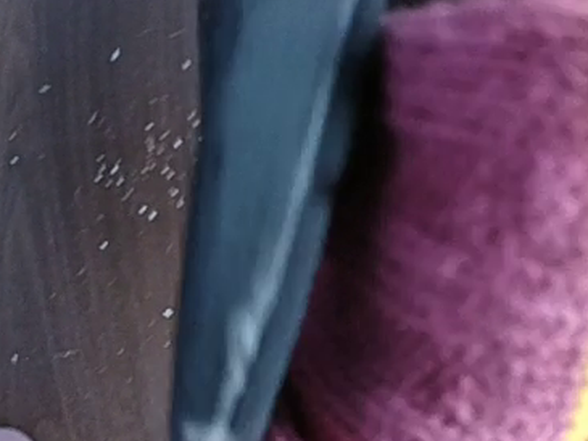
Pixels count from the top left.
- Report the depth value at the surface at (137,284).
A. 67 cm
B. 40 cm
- B
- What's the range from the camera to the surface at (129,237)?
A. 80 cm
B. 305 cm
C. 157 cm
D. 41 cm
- D
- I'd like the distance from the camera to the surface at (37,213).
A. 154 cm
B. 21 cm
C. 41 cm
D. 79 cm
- C
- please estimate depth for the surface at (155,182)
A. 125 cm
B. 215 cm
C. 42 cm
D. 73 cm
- C
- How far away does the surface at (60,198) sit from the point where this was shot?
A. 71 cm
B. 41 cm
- B
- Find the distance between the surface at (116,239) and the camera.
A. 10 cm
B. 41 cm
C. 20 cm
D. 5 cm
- B
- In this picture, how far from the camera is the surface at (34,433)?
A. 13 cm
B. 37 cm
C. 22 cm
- B
